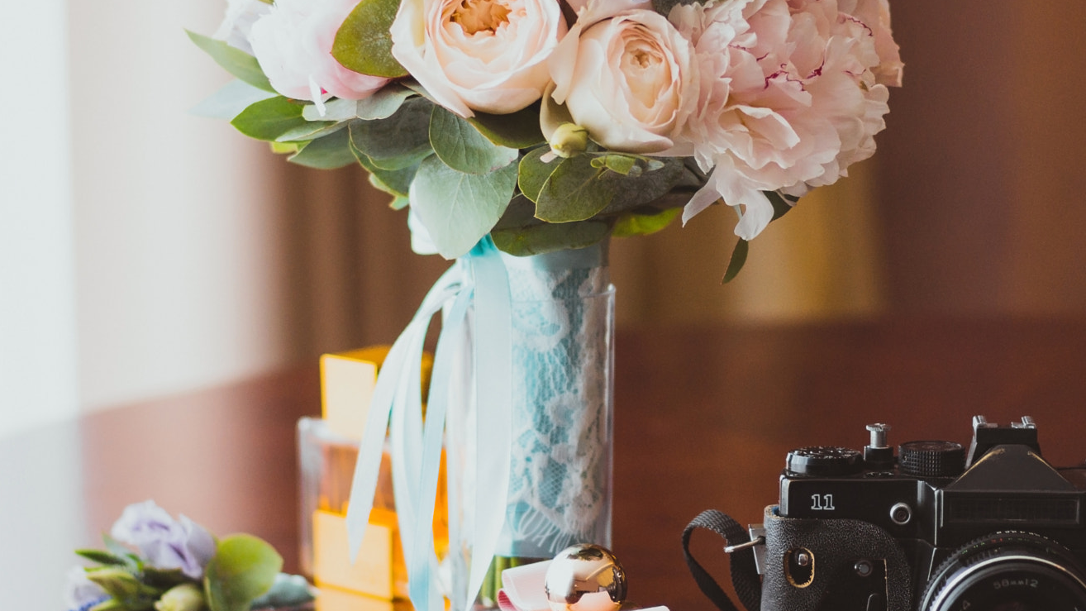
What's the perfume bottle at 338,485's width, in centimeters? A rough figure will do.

6

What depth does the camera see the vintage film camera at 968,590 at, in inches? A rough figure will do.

29

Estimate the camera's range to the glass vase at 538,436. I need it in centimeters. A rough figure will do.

81

